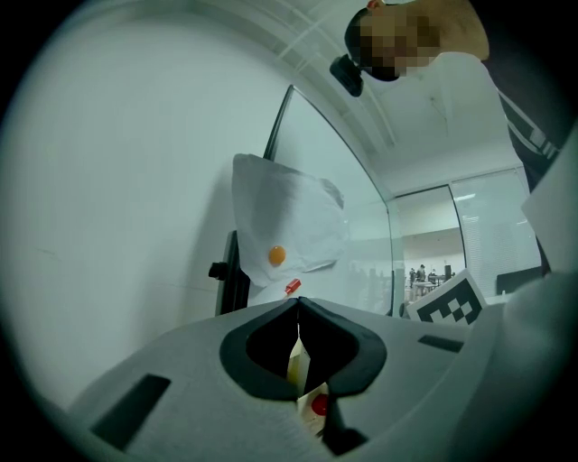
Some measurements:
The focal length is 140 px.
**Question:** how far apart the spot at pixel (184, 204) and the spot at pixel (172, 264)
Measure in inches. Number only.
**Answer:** 8.3

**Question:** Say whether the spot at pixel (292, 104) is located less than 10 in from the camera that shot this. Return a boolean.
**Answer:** false

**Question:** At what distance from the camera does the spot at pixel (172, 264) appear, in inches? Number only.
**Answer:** 13.7

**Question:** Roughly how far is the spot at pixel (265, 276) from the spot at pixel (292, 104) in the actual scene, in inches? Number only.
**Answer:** 19.4

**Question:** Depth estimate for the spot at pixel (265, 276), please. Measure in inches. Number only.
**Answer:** 8.2

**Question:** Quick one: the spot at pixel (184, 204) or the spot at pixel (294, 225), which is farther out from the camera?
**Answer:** spot at pixel (184, 204)

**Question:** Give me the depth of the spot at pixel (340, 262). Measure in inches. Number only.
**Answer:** 14.7

